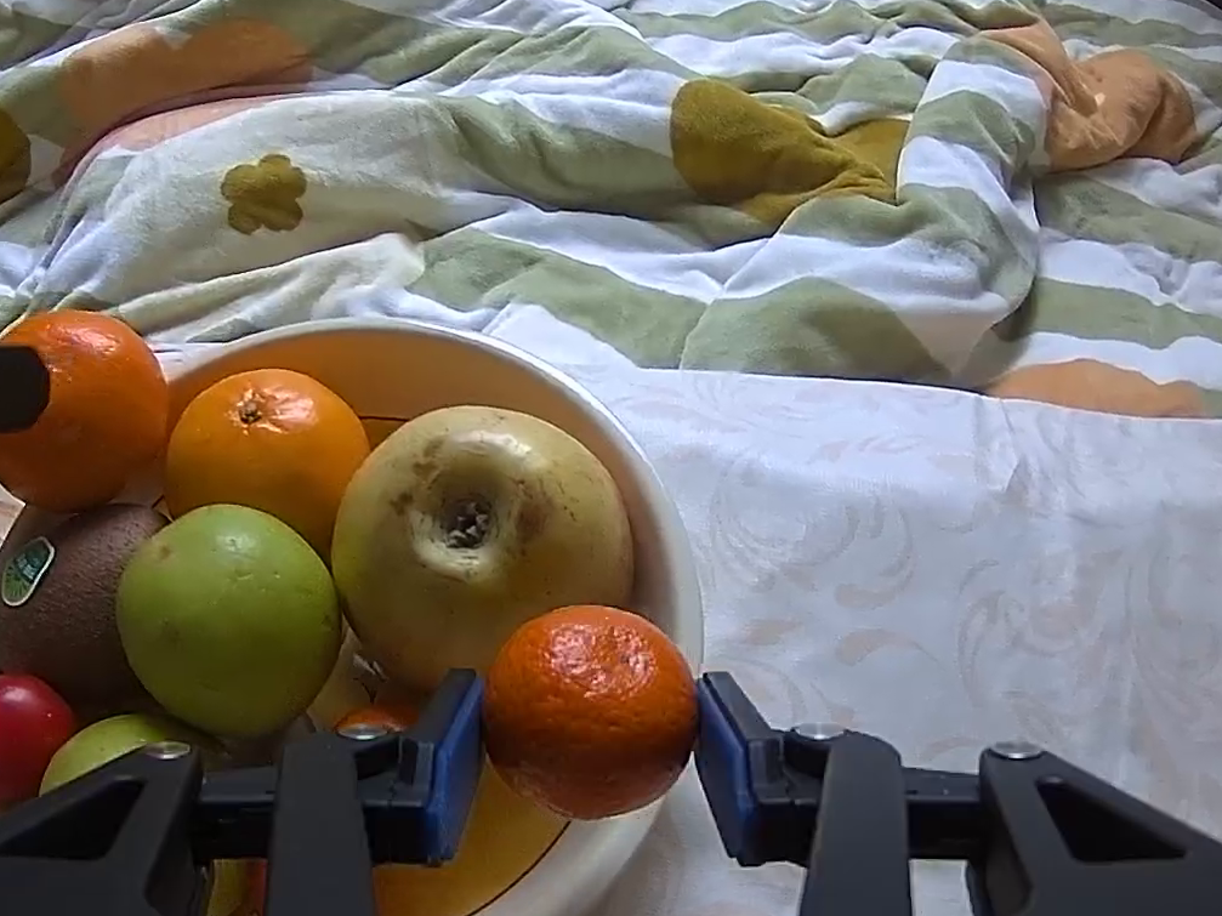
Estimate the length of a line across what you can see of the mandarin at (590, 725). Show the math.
Physical size ≈ 3.3 cm
Edges: (590, 606), (590, 820)
Apparent size = 820 - 606 = 214 px
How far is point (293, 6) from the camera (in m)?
0.673
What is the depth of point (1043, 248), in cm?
59.3
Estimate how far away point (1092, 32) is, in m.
0.758
